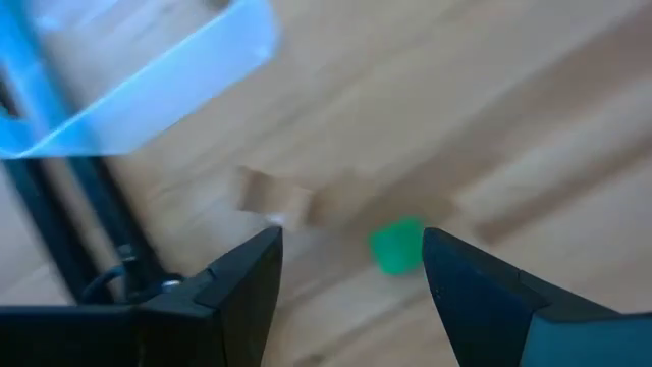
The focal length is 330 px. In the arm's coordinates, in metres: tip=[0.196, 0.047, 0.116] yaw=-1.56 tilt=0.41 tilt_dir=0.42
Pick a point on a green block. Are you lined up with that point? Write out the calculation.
Green block: pixel (395, 245)
Where the gripper would land: (375, 217)
Error right in the picture ≈ 0.014 m
Error up in the picture ≈ -0.017 m
Picture right, in the arm's axes = (cos(yaw), sin(yaw)) = (cos(-1.56), sin(-1.56)) = (0.011, -1.000)
Picture up, in the arm's axes = (-sin(yaw), cos(yaw)) = (1.000, 0.011)
Move = error right × picture right + error up × picture up = 0.014 × (0.011, -1.000) + (-0.017) × (1.000, 0.011) = (-0.017, -0.014) m
Target = tip + move = (0.196, 0.047) + (-0.017, -0.014) = (0.179, 0.033) m
Distance to move = √((-0.017)² + (-0.014)²) = 0.022 m
Lined up (within 0.02 m)? 0.022 ≥ 0.02, so no
